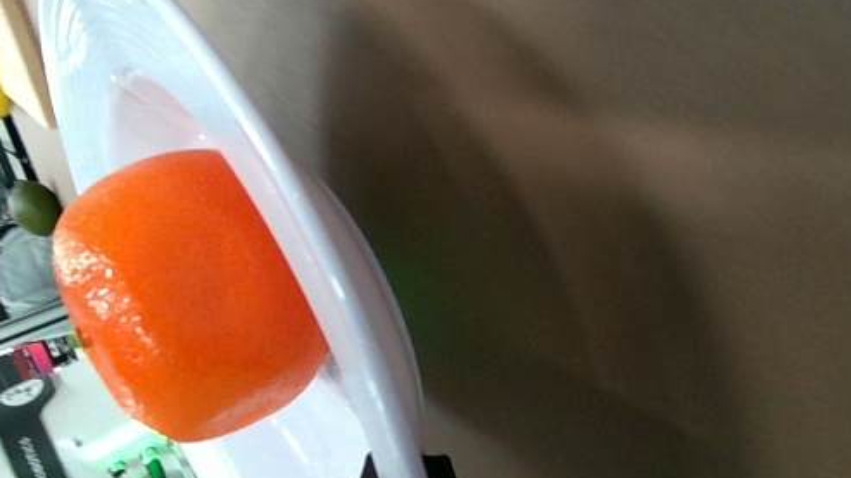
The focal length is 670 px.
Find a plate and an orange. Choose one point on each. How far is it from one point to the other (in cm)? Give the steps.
Plate: pixel (138, 85), depth ≈ 18.4 cm
Orange: pixel (192, 318), depth ≈ 14.3 cm
Gap across the image ≈ 6.8 cm
Depth gap = 18.4 - 14.3 = 4.1 cm
Straight-line distance = √(gap across the image² + depth gap²) = √(6.8² + 4.1²) = 7.9 cm
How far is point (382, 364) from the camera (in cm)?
10.8
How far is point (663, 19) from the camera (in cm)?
9.8
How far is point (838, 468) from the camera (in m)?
0.10
